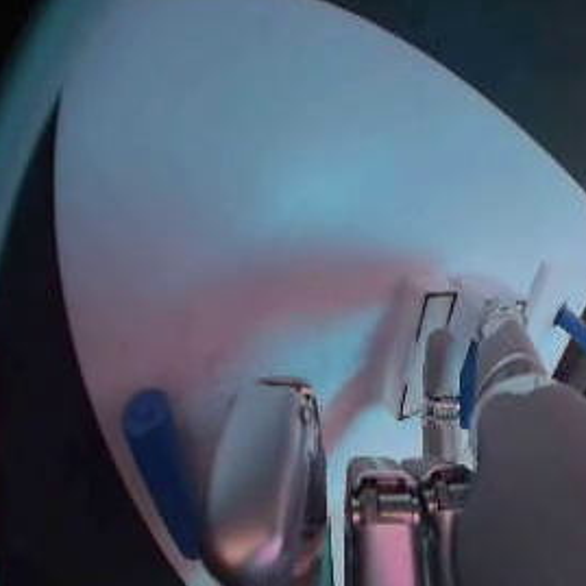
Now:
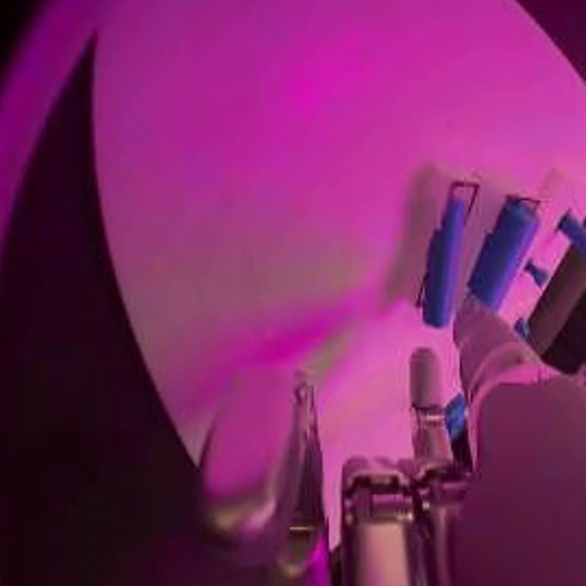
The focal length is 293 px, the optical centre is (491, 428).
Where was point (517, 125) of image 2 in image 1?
[498, 225]
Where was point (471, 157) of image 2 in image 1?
[450, 263]
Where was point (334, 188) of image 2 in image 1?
[301, 306]
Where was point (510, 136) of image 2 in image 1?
[492, 237]
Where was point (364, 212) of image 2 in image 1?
[337, 328]
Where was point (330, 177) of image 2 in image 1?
[295, 295]
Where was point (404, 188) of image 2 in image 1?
[377, 301]
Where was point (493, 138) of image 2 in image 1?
[472, 241]
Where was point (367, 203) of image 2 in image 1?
[338, 319]
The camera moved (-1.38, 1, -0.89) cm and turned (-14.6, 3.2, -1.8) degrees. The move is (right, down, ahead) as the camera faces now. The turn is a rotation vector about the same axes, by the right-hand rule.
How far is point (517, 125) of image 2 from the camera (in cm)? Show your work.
Match in image 1: (498, 225)
Lens distortion: too large to triangulate
Depth by eye ≈ 12.0 cm
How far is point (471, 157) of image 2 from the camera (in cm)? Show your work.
Match in image 1: (450, 263)
Lens distortion: too large to triangulate
Depth by eye ≈ 11.5 cm
